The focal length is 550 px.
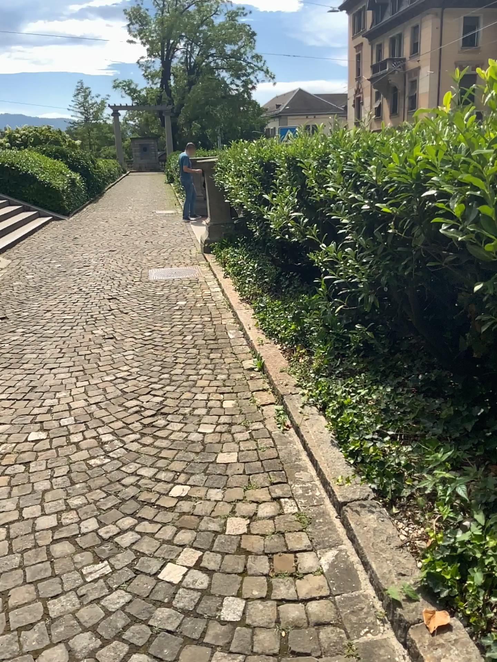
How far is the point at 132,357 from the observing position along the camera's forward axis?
4199mm

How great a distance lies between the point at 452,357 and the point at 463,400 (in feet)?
1.13

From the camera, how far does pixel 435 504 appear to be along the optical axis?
2057 millimetres

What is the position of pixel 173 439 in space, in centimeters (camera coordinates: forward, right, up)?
(295, -40, -62)

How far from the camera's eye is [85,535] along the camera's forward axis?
2193 mm

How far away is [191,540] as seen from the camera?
2156 mm

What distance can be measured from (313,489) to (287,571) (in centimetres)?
51

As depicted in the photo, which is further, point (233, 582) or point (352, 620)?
point (233, 582)

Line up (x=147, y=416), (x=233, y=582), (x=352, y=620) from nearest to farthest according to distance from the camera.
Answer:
(x=352, y=620), (x=233, y=582), (x=147, y=416)

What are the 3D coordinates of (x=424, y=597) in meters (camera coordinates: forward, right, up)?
(1.71, 0.55, -0.85)

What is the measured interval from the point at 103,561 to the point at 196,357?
221cm

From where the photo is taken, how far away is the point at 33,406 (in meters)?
3.40

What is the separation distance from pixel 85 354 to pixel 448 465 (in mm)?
2938

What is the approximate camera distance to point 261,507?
234 centimetres

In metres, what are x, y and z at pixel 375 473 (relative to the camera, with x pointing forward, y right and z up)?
(2.36, 0.55, -0.64)

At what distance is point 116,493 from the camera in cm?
247

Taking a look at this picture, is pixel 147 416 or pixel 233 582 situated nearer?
pixel 233 582

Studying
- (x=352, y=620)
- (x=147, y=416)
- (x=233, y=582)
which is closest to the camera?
(x=352, y=620)

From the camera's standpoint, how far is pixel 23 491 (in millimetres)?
2512

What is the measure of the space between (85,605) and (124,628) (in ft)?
0.60

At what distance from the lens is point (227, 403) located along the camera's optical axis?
3355 mm

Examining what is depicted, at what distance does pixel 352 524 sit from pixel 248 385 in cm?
158
